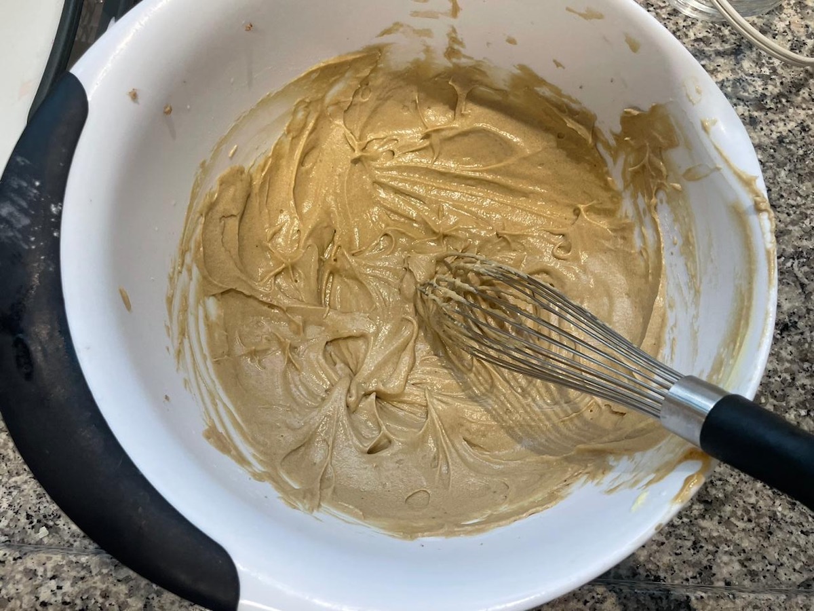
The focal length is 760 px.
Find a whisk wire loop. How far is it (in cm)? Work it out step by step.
Location: (542, 334)
Edge pixels: (427, 282), (664, 392)
Apparent span = √((664 - 427)² + (392 - 282)²) = 261 px
Actual span ≈ 12.5 cm
Distance = focal length · actual span / apparent span = 760 · 12.5 / 261 = 36.4 cm
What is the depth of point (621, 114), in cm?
35.6
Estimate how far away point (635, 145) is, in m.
0.36
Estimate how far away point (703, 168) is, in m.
0.33
